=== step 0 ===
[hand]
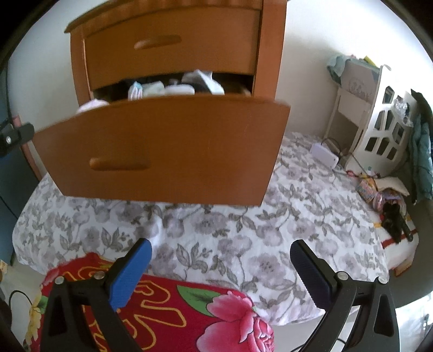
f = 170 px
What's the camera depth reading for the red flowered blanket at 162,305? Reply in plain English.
Maybe 0.107 meters.
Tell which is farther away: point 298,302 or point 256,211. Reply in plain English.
Point 256,211.
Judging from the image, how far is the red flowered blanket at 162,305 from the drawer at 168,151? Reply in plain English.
Roughly 0.149 meters.
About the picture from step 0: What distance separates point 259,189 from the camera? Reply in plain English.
The depth is 0.209 meters.
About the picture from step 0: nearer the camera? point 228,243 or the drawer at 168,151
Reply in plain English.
That would be the drawer at 168,151.
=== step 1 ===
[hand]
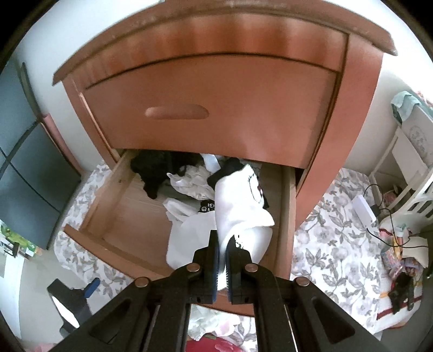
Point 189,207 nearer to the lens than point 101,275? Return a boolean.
True
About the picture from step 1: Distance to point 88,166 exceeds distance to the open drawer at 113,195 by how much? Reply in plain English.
0.952 meters behind.
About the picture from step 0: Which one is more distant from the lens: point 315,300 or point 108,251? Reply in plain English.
Probably point 108,251.
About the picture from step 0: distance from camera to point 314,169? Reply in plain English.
0.503 meters or so.
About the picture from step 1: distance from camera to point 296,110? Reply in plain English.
Estimated at 0.154 meters.
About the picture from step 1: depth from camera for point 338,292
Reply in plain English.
Depth: 0.308 meters.
